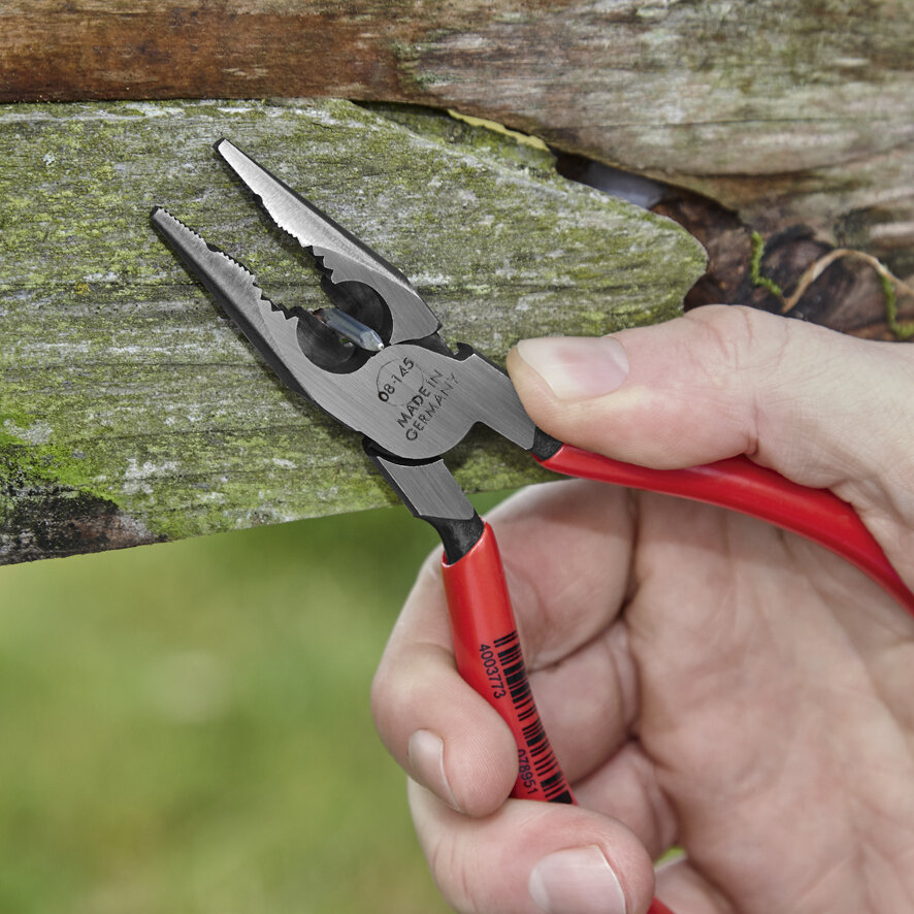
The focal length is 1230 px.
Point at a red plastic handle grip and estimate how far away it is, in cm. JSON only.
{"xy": [499, 662], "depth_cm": 19.3}
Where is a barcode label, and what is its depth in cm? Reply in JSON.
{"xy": [533, 726], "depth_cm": 19.7}
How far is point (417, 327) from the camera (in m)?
0.186
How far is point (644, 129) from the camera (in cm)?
20.2
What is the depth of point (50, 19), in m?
0.175
